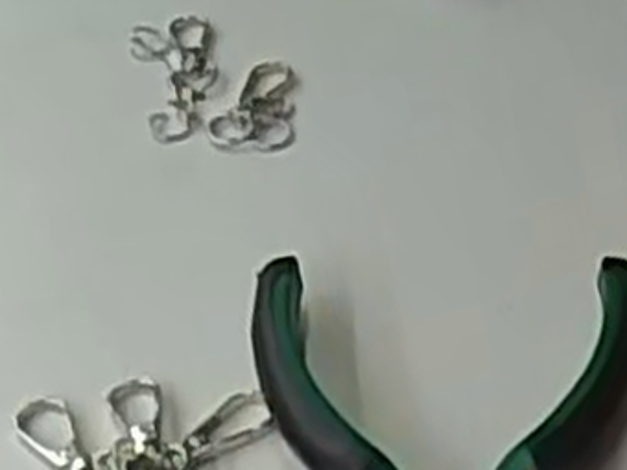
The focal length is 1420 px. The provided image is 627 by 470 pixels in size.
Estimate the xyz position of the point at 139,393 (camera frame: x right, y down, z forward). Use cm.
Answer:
(-4.2, 3.9, 36.0)

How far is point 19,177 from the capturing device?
444 millimetres

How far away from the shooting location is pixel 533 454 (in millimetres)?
310

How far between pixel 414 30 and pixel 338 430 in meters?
0.191

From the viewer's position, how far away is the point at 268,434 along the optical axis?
0.347m

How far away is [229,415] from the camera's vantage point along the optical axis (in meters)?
0.351

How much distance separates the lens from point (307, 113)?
441mm

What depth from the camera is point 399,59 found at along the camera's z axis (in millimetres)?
474

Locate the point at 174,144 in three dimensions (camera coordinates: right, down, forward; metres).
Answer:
(-0.040, -0.027, 0.436)

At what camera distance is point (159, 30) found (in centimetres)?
47.3

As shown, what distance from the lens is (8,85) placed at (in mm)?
469

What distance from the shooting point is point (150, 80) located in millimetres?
461

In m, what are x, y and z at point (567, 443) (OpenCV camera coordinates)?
(0.057, 0.047, 0.318)

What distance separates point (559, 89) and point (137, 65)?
0.135m
